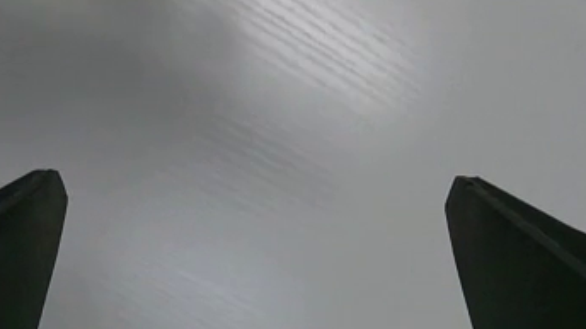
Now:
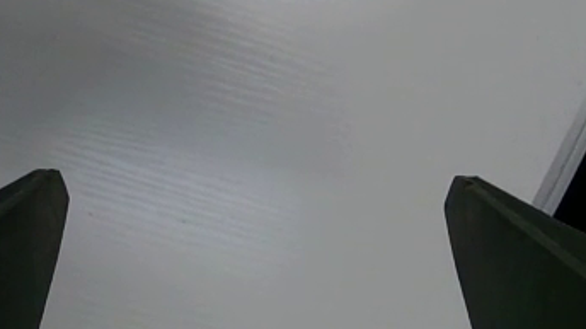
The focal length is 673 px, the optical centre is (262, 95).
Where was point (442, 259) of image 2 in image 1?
out of view
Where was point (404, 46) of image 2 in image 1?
hidden
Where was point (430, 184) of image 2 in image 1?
out of view
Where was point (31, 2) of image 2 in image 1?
[231, 178]
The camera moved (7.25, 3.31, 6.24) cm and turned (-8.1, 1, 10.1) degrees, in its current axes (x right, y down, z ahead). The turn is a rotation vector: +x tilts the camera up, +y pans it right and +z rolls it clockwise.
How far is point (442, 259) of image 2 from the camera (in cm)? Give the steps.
Same point in image 1: out of view, so can't triangulate
Estimated depth ≈ 34.6 cm
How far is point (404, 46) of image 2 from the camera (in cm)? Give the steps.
Same point in image 1: hidden, so can't triangulate
Estimated depth ≈ 30.3 cm
